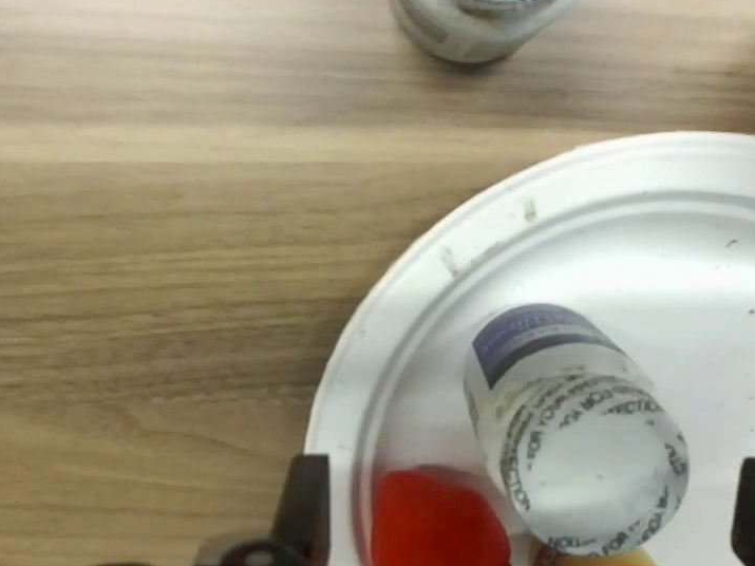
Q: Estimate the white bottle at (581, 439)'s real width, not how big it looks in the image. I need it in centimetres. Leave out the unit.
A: 4.4
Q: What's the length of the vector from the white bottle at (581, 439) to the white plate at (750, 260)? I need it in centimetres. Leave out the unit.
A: 10.0
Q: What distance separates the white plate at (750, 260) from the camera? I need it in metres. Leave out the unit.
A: 0.227
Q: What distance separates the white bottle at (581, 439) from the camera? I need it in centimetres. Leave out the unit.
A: 16.6
